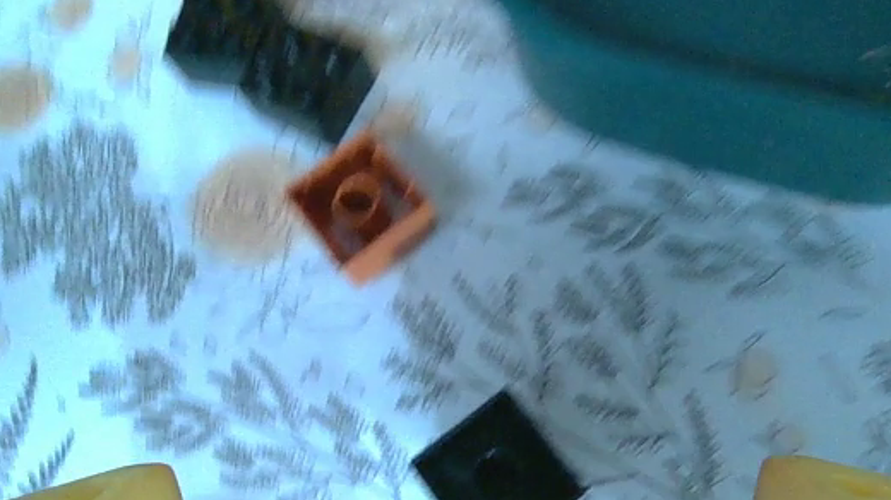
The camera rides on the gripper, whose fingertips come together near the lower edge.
**Please tell me the depth of the orange-brown lego @ (358, 201) as seen from the camera. Answer in centimeters.**
19.9 centimetres

**Please tell me the depth of the dark teal tray @ (708, 26) as seen from the camera. Answer in centimeters.**
21.9 centimetres

**Could you tell me the side and height adjustment to line the gripper up with the dark teal tray @ (708, 26) (centimeters)?**
Right 8.2 centimetres, then up 4.2 centimetres

**Does the end effector need a leftward or rightward shift to align with the orange-brown lego @ (358, 201)?**
Left

